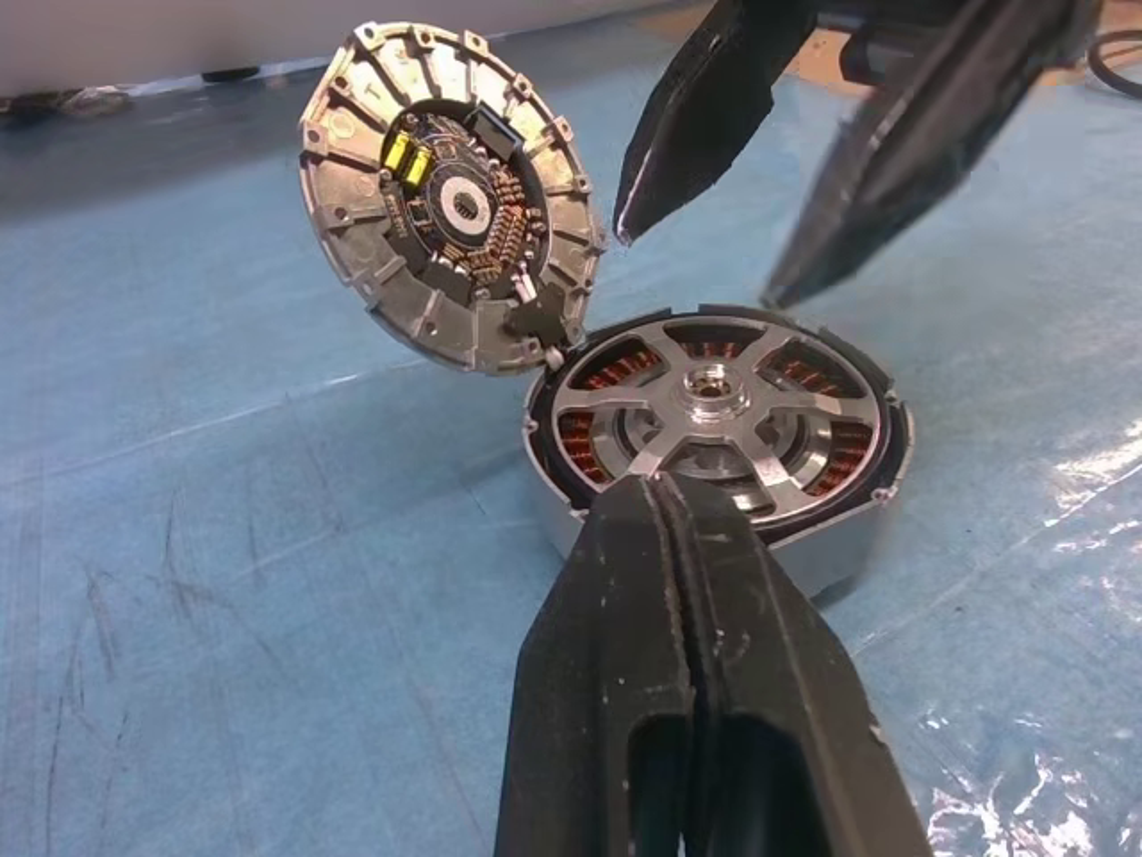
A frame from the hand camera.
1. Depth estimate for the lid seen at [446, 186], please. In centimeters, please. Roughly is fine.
19
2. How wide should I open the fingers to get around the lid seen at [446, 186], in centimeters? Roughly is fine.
9
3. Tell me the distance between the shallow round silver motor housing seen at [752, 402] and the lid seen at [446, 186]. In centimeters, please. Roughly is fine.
10
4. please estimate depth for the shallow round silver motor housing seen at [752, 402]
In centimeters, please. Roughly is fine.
18
